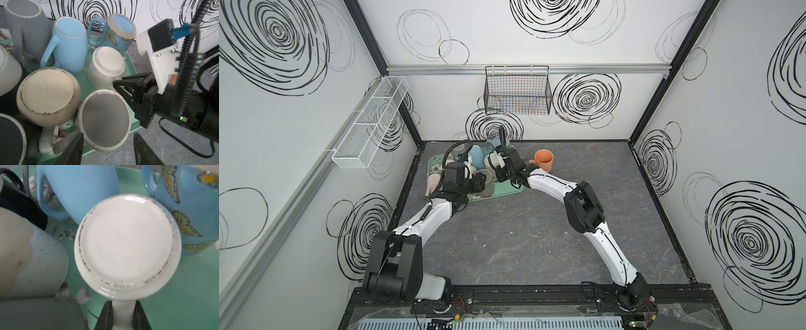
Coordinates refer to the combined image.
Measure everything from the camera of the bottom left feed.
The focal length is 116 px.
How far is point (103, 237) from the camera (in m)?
0.085
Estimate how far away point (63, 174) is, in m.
0.100
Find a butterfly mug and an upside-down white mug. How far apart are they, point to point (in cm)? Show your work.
Butterfly mug: at (202, 212), depth ~ 8.2 cm
Upside-down white mug: at (127, 244), depth ~ 8.1 cm
Difference across the image ~ 5.8 cm
Depth difference = 8.2 - 8.1 = 0.1 cm
Total distance = sqrt(difference across the image**2 + depth difference**2) = sqrt(5.8**2 + 0.1**2) = 5.8 cm
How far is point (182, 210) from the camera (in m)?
0.091
